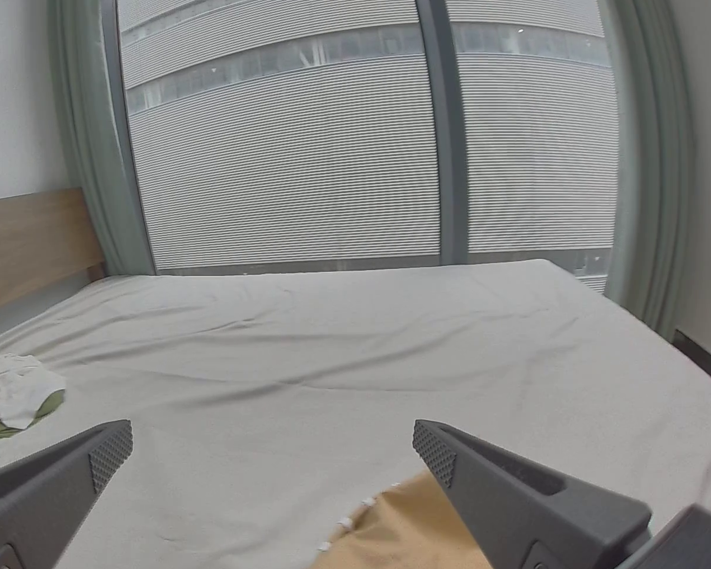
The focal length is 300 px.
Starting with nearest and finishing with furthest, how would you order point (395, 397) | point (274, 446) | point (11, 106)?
1. point (274, 446)
2. point (395, 397)
3. point (11, 106)

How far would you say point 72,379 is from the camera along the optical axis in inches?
18.32

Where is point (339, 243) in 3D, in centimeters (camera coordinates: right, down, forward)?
(-6.2, -16.4, 124.3)

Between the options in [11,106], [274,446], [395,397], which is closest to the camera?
[274,446]

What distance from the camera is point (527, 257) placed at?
3.830ft

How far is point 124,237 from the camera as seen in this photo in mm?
1110

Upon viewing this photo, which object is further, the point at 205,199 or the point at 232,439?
the point at 205,199

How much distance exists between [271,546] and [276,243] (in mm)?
1113

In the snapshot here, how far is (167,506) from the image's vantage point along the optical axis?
27.6 centimetres

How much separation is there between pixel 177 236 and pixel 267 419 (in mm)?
1133

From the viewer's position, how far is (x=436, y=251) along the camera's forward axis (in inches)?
49.75

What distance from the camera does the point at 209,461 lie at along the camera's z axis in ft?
1.16

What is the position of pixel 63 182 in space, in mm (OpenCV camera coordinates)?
(-1350, -496, 963)

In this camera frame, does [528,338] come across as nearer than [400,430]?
No

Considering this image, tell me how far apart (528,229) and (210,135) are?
52.48 inches

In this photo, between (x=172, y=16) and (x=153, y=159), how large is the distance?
702mm

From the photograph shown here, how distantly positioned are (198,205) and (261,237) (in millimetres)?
332

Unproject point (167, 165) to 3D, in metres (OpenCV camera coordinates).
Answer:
(-0.824, -0.550, 1.138)

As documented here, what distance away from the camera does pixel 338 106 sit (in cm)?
108.6

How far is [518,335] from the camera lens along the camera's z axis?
0.66 metres

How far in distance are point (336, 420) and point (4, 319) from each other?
124.9cm

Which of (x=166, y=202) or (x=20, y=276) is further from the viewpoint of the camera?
(x=166, y=202)

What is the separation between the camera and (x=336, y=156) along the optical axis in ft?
3.76
